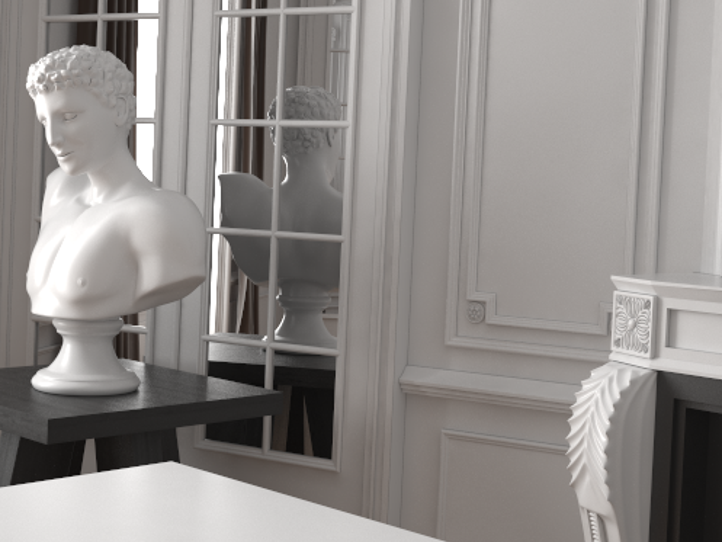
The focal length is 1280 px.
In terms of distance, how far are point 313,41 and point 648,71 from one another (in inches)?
39.3

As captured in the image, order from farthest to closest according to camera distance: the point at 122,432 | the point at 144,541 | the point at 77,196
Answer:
the point at 77,196 > the point at 122,432 > the point at 144,541

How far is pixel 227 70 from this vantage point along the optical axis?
154 inches

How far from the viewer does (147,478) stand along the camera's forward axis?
2.47 meters

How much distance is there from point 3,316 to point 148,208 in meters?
1.29

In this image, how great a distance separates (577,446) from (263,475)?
124cm

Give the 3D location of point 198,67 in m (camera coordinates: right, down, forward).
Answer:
(-0.51, -0.63, 3.96)

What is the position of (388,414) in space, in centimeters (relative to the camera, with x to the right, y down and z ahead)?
(8, 41, 366)

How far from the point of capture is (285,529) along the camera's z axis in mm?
2155

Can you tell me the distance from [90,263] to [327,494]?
1.03 metres

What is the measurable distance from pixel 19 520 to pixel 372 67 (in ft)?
6.34

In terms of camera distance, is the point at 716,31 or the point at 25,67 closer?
the point at 716,31

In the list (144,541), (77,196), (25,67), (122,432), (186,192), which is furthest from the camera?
(25,67)

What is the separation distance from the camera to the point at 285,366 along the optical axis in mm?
3852

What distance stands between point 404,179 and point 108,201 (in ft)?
2.71

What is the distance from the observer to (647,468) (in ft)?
9.60

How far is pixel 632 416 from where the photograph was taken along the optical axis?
2898 millimetres

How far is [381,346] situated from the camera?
3.67 m

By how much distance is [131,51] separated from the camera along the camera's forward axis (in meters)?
4.09

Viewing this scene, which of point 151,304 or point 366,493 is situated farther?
point 366,493

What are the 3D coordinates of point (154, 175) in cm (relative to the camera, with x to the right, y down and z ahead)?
(-65, -30, 403)

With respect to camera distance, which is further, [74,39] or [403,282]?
[74,39]

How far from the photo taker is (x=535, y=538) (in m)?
3.55
